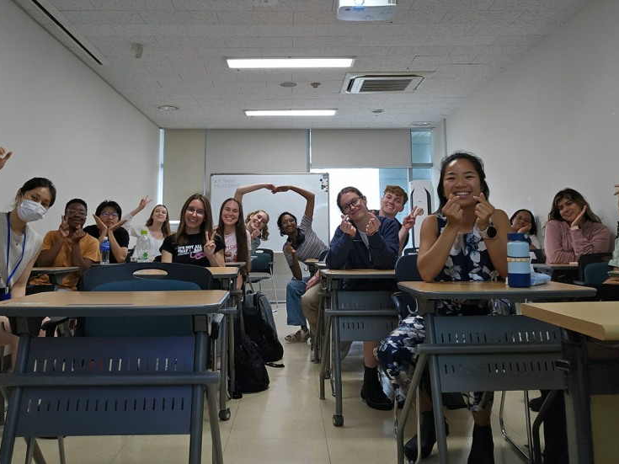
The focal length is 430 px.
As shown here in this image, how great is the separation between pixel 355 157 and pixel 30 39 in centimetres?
494

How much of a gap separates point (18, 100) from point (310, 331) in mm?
3148

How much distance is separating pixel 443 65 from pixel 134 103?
4.06 meters

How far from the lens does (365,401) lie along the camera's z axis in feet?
8.16

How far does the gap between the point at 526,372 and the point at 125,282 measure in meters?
1.42

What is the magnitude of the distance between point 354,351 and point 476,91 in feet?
13.0

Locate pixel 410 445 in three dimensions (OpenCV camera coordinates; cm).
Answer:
(41, 88, 180)

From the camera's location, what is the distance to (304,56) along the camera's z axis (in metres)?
4.50

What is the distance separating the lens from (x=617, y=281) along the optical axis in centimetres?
309

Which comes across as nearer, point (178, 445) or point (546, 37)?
point (178, 445)

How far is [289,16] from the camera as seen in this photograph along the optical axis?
12.2 feet

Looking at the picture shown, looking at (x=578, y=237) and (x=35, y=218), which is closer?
(x=35, y=218)

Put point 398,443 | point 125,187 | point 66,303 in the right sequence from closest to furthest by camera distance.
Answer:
1. point 66,303
2. point 398,443
3. point 125,187

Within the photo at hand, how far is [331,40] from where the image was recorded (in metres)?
4.19

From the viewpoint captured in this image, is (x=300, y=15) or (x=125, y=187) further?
(x=125, y=187)

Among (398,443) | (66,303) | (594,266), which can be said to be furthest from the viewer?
(594,266)

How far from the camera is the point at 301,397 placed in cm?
256

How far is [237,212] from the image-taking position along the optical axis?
3569mm

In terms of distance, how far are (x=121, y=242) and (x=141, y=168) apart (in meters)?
2.40

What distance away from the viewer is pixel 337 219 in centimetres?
734

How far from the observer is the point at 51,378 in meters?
1.12

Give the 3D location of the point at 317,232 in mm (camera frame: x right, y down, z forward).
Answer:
(117, -1, 7264)

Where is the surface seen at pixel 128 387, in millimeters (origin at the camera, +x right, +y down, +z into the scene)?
(-498, 428, 1155)
